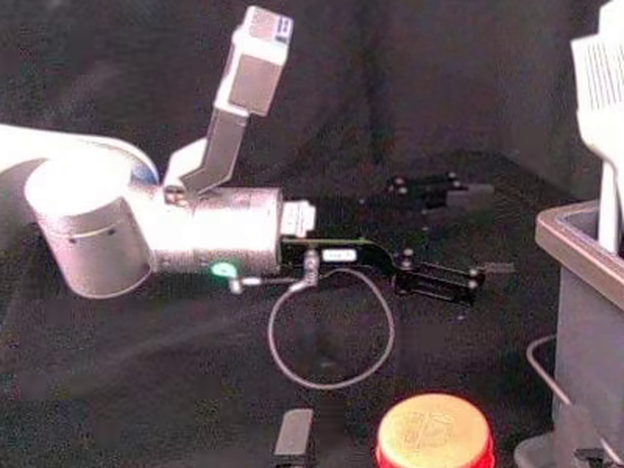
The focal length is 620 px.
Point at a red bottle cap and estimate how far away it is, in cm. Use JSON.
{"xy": [434, 465], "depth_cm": 14.8}
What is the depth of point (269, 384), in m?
0.436
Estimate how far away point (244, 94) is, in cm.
31.4
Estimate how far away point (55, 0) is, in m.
0.686
